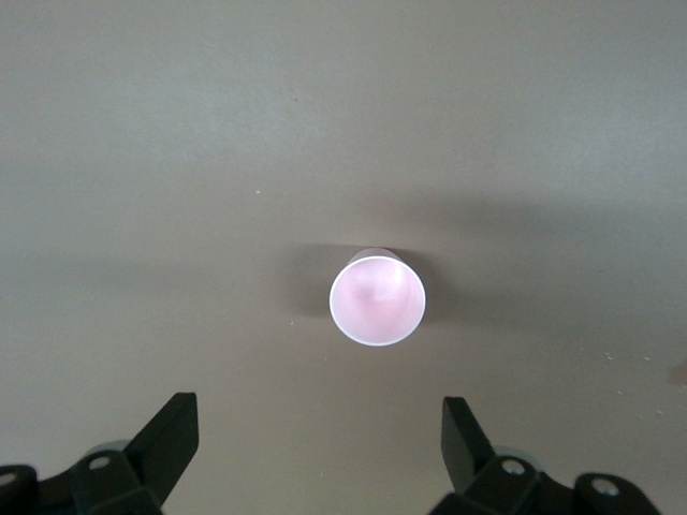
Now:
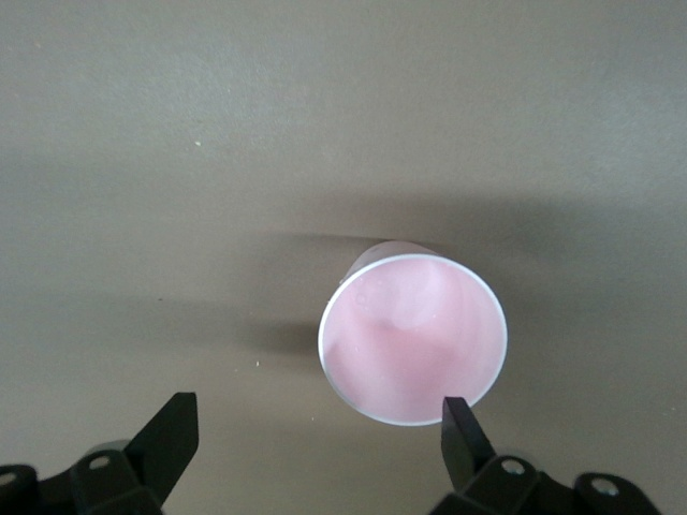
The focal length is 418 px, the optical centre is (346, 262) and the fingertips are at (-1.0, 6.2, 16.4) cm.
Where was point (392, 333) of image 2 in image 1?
[372, 302]
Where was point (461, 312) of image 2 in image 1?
[409, 294]
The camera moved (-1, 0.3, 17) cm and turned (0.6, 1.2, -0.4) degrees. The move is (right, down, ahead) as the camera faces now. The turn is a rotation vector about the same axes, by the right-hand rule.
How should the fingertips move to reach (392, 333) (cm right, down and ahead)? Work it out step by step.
Same point in image 1: (372, 302)
Lens distortion: small
With the camera's turn undone = (372, 302) rotated by (-0.6, -1.2, 0.4) degrees = (363, 307)
Disparity in x = 363 − 392 = -29 px
Pixels from centre = 363 − 346 = 17 px
Depth = (focal length × move right − pixels from centre × move ahead) / disparity = (418 × (-1) − 17 × 17) / (-29) = (-418 − 289) / (-29) = -707 / (-29) = 24.4 cm
Right of the camera = (x − centre x) × depth / focal length = (392 − 346) × 24.4 / 418 = 2.7 cm
Down from the camera = (y − centre y) × depth / focal length = (333 − 262) × 24.4 / 418 = 4.1 cm
From the fingertips = (right, down, depth) − fingertips = (2.7, 4.1, 24.4) − (-1.0, 6.2, 16.4) = (3.7, -2.1, 8.0) cm
Between the fingers? no
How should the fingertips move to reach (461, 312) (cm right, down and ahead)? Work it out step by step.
Same point in image 1: (409, 294)
Lens distortion: small
With the camera's turn undone = (409, 294) rotated by (-0.6, -1.2, 0.4) degrees = (400, 299)
Disparity in x = 400 − 461 = -61 px
Pixels from centre = 400 − 346 = 54 px
Depth = (focal length × move right − pixels from centre × move ahead) / disparity = (418 × (-1) − 54 × 17) / (-61) = (-418 − 918) / (-61) = -1336 / (-61) = 21.9 cm
Right of the camera = (x − centre x) × depth / focal length = (461 − 346) × 21.9 / 418 = 6.0 cm
Down from the camera = (y − centre y) × depth / focal length = (312 − 262) × 21.9 / 418 = 2.6 cm
From the fingertips = (right, down, depth) − fingertips = (6.0, 2.6, 21.9) − (-1.0, 6.2, 16.4) = (7.0, -3.6, 5.5) cm
Between the fingers? no
